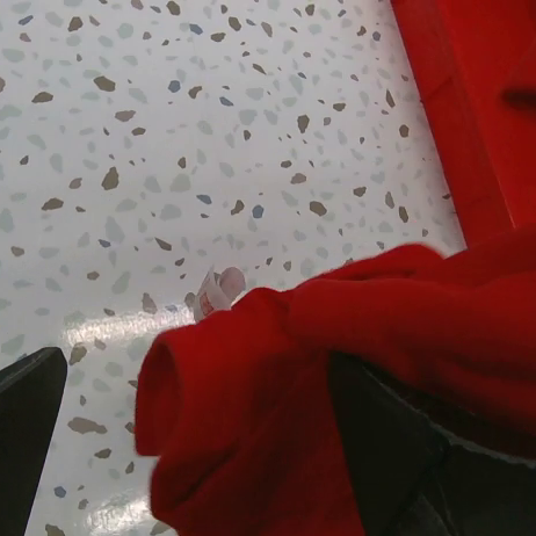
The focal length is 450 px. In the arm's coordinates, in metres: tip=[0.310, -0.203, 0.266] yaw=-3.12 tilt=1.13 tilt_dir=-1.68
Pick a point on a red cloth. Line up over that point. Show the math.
Red cloth: at (479, 327)
Going straight down, the gripper lands at: (194, 356)
Offset right in the image: about 0.046 m
Offset up in the image: about 0.000 m
Image right, in the arm's axes = (cos(yaw), sin(yaw)) = (cos(-3.12), sin(-3.12)) = (-1.000, -0.022)
Image up, in the arm's axes = (-sin(yaw), cos(yaw)) = (0.022, -1.000)
Move = offset right * image right + offset up * image up = 0.046 * (-1.000, -0.022) + 0.000 * (0.022, -1.000) = (-0.046, -0.001) m
Goal = tip + move = (0.310, -0.203) + (-0.046, -0.001) = (0.264, -0.204) m
Length of the move = sqrt((-0.046)^2 + (-0.001)^2) = 0.046 m
Already lined up (within 0.02 m)? 0.046 >= 0.02, so no
